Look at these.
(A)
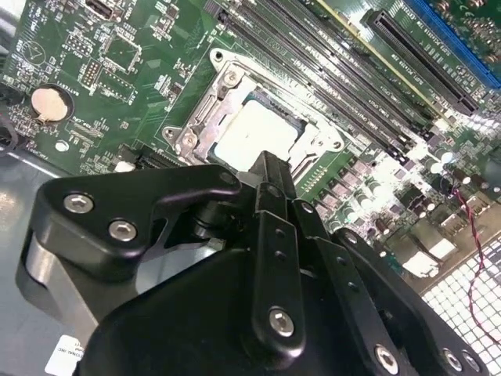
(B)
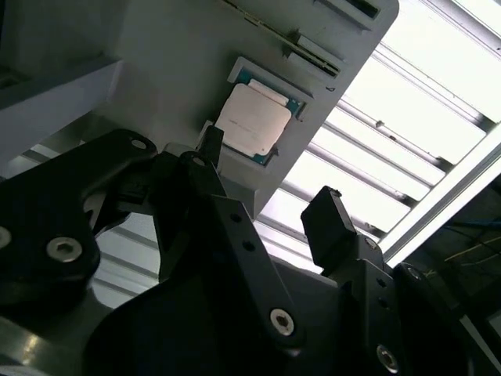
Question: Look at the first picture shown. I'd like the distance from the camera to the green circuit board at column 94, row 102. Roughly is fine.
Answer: I'd say 19 cm.

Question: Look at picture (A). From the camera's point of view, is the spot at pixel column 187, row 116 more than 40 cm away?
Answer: no

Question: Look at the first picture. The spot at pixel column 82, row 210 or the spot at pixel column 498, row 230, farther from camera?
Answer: It would be the spot at pixel column 498, row 230.

